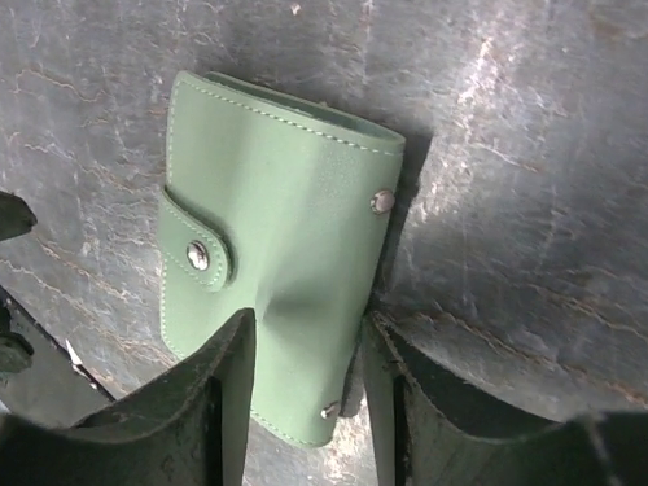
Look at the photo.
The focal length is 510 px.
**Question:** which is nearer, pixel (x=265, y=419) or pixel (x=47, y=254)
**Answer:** pixel (x=265, y=419)

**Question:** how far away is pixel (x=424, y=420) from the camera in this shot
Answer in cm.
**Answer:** 7.4

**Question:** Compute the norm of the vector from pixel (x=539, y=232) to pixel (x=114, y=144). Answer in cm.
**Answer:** 16.5

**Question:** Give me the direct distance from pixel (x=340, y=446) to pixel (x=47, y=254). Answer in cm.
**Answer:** 19.3

